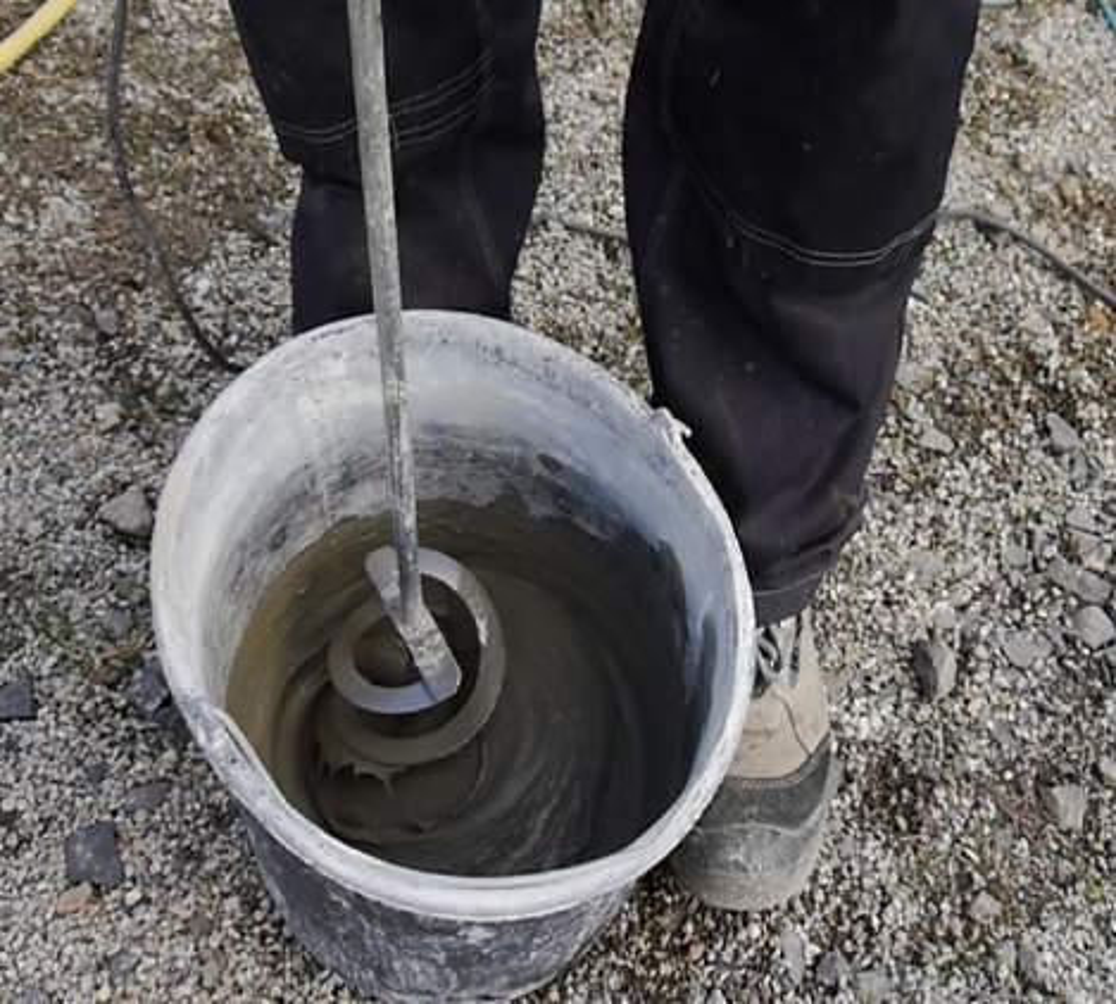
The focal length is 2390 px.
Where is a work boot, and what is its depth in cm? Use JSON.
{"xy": [769, 786], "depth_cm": 148.1}
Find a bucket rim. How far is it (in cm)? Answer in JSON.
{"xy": [422, 881], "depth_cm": 113.7}
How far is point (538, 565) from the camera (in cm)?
145.3
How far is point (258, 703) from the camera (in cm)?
137.2
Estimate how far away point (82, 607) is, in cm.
154.0
